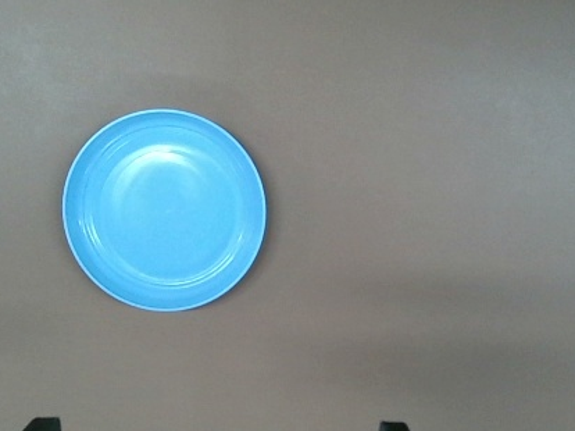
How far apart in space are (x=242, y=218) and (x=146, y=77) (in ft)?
0.555

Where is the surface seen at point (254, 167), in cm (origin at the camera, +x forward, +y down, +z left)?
(52.5, -4.6, 3.2)

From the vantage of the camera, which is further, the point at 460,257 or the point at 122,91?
the point at 460,257

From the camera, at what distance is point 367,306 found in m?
0.567

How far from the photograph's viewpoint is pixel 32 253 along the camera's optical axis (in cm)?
54.0

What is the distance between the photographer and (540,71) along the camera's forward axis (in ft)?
1.821

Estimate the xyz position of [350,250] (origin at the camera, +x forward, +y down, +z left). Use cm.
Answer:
(56.0, 3.7, -6.5)

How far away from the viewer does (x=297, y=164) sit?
54.8cm

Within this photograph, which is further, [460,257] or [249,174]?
[460,257]

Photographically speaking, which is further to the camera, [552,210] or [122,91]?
[552,210]

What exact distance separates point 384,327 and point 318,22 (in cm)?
31.7

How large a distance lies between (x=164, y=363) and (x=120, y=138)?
23.8 centimetres

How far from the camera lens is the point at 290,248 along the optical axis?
55.6 cm

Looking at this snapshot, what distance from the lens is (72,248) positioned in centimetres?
52.1

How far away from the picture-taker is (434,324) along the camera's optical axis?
57.3 cm

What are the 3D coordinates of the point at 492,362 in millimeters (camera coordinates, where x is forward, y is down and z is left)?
(581, 158, -220)

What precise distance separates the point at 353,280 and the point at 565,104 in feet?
0.914

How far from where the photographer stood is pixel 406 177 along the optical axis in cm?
55.7

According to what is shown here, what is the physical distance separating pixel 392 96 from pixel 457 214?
13.9 centimetres

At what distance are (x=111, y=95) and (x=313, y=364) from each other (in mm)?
346

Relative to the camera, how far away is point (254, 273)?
0.556m
